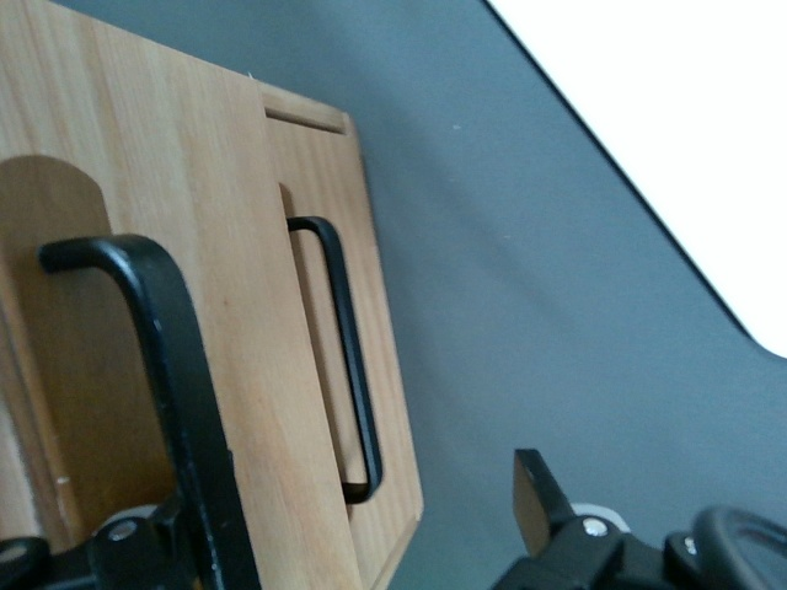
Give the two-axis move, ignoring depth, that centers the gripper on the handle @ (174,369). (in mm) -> 42 to the left, then 42 up
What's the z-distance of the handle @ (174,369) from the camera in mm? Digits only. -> 109
